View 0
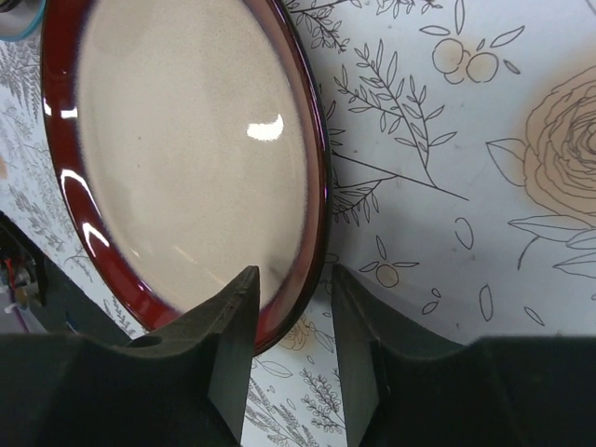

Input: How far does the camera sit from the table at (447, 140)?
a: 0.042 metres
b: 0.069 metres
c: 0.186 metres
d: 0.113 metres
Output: d
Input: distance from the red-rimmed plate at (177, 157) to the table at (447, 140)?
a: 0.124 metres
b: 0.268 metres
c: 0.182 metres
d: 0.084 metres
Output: a
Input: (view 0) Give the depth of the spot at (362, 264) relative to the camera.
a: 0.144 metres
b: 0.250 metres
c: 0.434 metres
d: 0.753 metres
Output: a
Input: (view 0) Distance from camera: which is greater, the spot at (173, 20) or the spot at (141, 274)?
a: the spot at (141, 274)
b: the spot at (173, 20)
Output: a
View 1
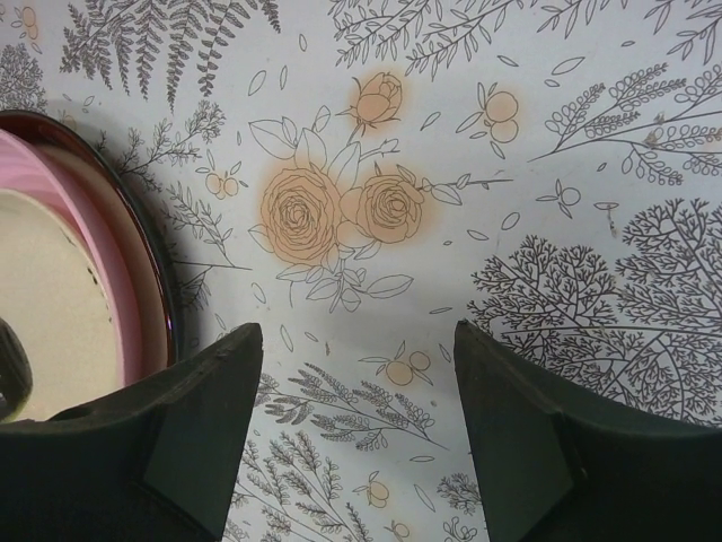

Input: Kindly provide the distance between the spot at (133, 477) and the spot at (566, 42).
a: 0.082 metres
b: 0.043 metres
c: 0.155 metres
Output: c
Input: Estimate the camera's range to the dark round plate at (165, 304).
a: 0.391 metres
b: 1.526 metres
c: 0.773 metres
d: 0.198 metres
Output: d
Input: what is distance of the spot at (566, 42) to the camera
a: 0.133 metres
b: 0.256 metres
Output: a
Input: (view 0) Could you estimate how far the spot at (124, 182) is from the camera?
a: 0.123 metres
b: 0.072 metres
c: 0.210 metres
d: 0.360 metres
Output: c
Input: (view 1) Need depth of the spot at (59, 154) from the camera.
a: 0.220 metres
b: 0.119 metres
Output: a
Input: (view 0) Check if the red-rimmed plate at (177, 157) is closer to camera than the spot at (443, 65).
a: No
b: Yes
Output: a
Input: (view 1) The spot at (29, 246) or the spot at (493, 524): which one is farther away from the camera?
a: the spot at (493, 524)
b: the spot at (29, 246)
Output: b
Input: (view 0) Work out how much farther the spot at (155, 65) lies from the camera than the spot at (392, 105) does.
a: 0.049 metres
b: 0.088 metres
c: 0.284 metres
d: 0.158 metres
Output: a
